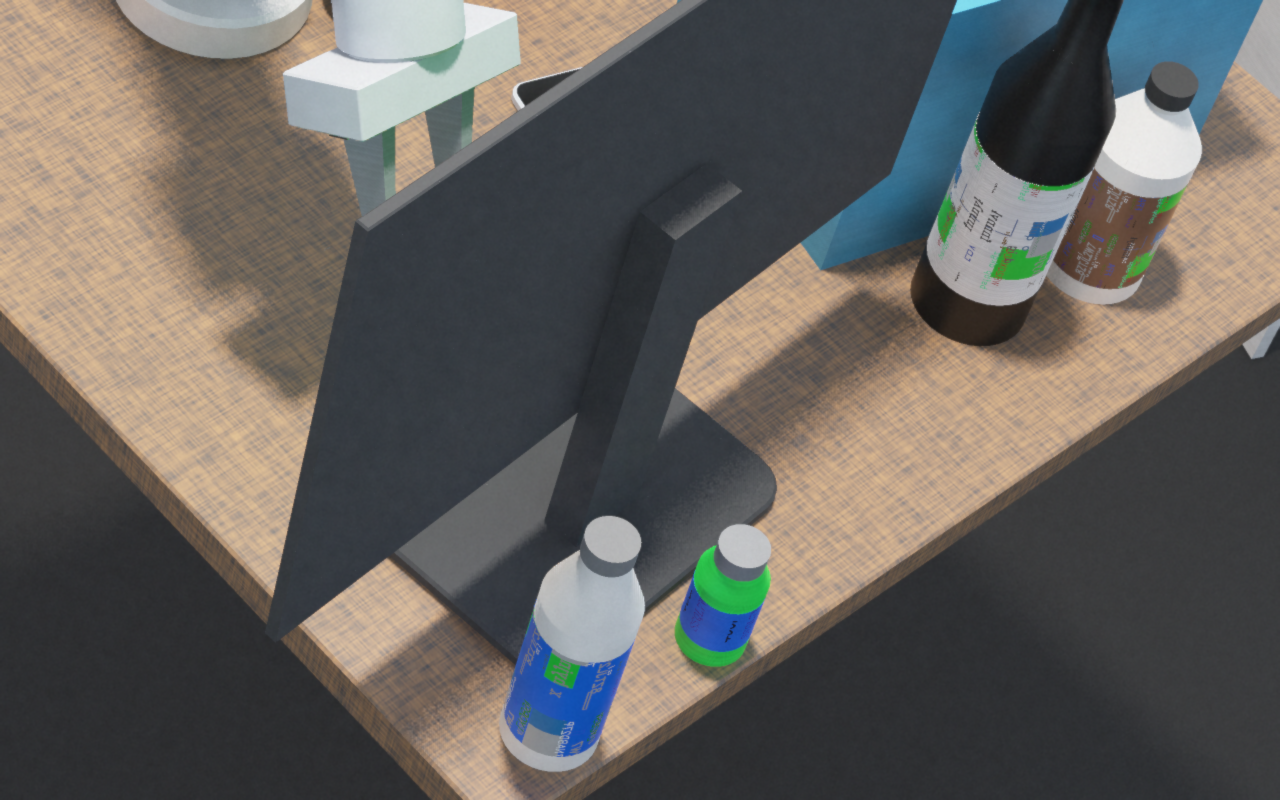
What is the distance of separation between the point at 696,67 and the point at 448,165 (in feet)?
0.658

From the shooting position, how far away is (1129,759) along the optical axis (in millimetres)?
3193

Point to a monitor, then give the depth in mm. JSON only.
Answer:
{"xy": [586, 306], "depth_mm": 1899}

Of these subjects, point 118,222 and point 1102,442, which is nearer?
point 118,222

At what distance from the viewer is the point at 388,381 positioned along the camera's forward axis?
1748 millimetres

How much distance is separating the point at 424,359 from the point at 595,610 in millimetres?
186

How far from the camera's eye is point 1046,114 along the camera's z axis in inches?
82.28

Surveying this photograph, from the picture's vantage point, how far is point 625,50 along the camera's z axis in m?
1.718

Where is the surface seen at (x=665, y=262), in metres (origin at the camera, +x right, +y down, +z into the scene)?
(0.013, -0.072, 1.873)

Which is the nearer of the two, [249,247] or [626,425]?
[626,425]

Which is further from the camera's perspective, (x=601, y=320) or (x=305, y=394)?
(x=305, y=394)

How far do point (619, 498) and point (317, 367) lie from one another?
0.201m

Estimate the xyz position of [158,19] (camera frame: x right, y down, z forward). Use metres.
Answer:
(-0.300, -0.237, 2.238)

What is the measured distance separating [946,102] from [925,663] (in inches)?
44.19

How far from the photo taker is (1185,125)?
219.0 cm

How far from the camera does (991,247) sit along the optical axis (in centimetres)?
217.0

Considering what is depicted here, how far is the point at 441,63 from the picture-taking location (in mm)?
1990

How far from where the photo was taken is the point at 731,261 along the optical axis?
2.038 m
